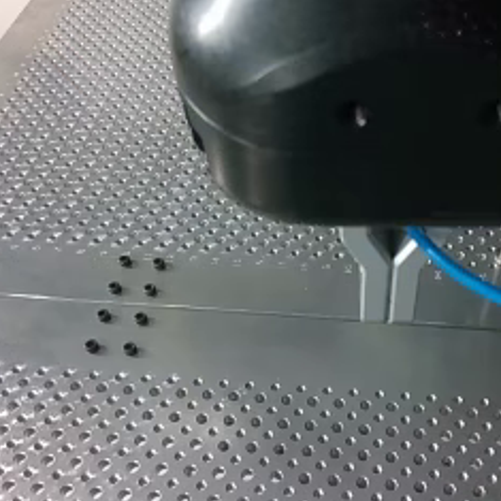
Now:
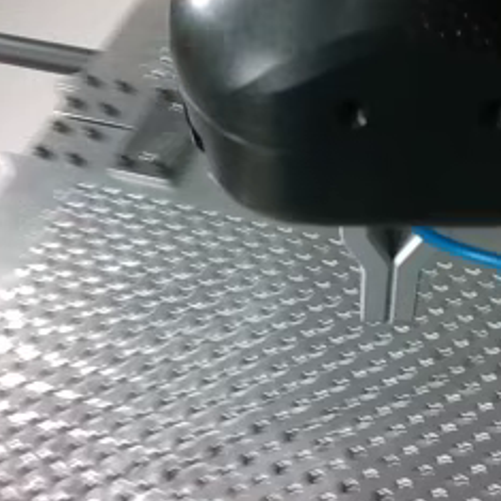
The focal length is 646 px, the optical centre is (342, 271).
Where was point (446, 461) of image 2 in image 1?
out of view
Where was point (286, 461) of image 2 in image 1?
out of view
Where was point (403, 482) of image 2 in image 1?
out of view
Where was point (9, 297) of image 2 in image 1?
out of view
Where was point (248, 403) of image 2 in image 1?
out of view
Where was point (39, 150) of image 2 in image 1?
out of view
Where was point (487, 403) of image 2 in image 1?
out of view
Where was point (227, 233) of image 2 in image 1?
out of view
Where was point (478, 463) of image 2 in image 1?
out of view
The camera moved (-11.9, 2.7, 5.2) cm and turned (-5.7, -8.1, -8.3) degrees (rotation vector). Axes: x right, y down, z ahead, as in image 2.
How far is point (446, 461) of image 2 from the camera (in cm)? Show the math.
Same point in image 1: out of view, so can't triangulate
Depth: about 38.1 cm
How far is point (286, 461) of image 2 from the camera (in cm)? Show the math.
Same point in image 1: out of view, so can't triangulate
Depth: about 38.0 cm
